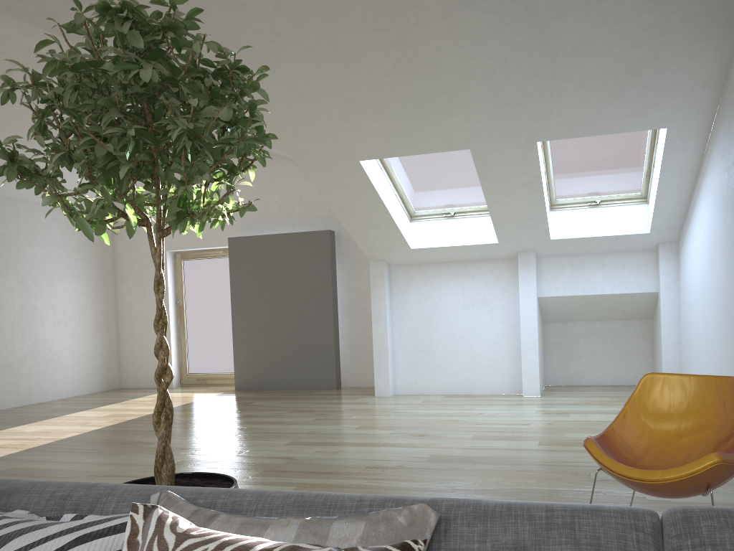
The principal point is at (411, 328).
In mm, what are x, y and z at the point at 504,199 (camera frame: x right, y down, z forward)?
(942, -1304, 6427)

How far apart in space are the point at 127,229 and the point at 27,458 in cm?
404

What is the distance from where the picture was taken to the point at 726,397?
2.88 metres

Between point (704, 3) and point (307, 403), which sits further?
point (307, 403)

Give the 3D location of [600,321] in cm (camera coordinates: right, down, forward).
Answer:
(246, -9, 827)

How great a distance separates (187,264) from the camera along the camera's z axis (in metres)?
10.1

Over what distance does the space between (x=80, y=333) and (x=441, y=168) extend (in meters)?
6.24

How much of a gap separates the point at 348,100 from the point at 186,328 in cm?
618

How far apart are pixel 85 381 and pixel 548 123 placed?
25.7 ft

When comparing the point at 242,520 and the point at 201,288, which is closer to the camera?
the point at 242,520

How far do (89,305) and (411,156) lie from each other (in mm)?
6021

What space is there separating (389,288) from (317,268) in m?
1.37

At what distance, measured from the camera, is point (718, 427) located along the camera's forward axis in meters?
2.87

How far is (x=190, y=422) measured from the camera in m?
6.57

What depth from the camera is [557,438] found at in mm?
5125

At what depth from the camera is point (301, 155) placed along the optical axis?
5920 millimetres

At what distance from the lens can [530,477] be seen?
3977 mm

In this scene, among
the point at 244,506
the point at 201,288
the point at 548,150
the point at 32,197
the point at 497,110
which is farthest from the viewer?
the point at 201,288

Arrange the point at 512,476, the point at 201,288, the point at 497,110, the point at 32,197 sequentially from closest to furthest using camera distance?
the point at 512,476 → the point at 497,110 → the point at 32,197 → the point at 201,288

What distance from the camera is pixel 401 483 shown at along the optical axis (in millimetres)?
3945

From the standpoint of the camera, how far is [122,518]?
4.41 feet

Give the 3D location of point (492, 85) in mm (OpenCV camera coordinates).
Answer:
(622, -1860, 4883)

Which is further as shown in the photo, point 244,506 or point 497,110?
point 497,110
